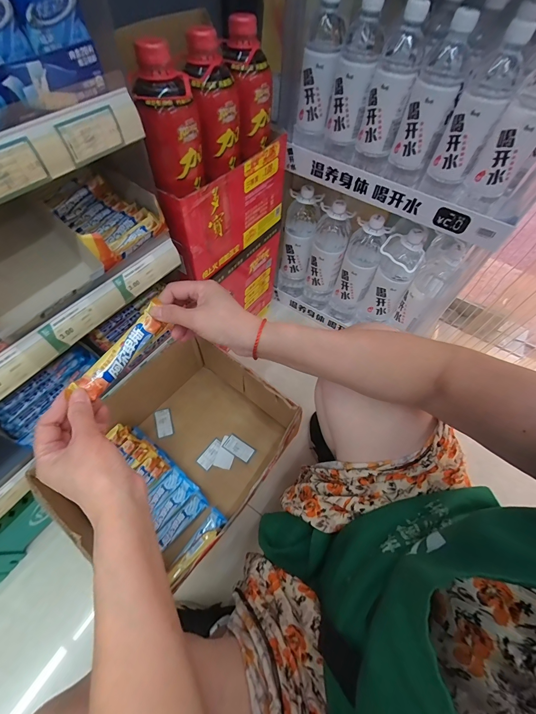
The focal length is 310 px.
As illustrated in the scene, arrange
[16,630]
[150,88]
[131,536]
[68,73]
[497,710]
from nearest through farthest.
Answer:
[497,710]
[131,536]
[68,73]
[150,88]
[16,630]

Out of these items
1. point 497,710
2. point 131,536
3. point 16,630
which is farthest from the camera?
point 16,630

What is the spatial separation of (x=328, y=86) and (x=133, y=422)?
72.1cm

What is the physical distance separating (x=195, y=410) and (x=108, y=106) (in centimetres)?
52.5

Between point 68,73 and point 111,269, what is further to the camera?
point 111,269

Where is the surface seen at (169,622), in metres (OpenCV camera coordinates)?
(-0.074, 0.199, 0.231)

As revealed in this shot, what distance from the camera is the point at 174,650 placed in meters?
0.22

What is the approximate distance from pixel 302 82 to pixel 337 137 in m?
0.11

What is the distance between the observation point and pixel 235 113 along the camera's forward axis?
18.14 inches

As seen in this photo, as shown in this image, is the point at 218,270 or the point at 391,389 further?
the point at 218,270

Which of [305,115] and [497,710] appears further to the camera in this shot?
[305,115]

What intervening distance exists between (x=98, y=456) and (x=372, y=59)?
65.9 cm

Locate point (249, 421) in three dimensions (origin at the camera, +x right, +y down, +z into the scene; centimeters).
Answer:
(-4.0, 14.0, 67.1)

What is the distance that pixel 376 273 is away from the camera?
76.5cm

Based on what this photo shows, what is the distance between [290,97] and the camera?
0.57 metres

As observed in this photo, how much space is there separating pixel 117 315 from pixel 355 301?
61.1 cm

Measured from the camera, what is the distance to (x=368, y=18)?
44.3 cm

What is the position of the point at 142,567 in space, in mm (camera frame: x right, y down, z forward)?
(-98, 164, 239)

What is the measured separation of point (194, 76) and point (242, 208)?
190 mm

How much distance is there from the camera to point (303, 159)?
63.0 centimetres

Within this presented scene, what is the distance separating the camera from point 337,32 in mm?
482

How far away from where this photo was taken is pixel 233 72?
0.46m

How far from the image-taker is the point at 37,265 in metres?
0.38
